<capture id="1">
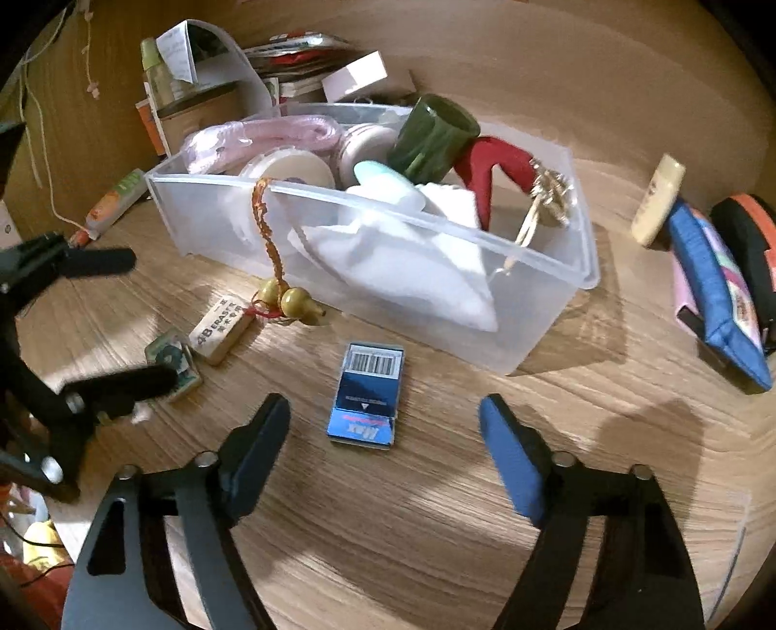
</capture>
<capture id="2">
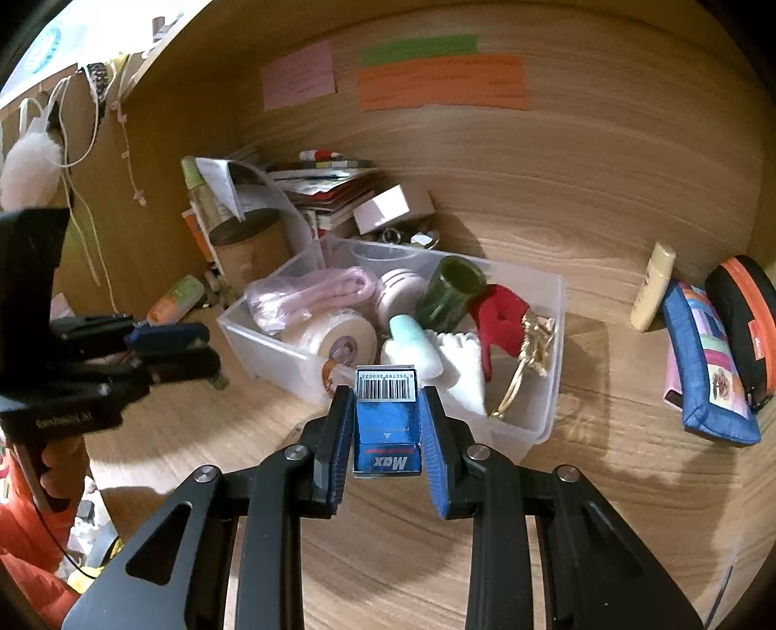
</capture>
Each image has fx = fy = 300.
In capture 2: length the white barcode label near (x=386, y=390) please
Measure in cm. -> 2.4
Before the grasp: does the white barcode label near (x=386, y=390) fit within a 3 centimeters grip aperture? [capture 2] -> yes
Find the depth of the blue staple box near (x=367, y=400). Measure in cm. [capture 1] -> 12.4
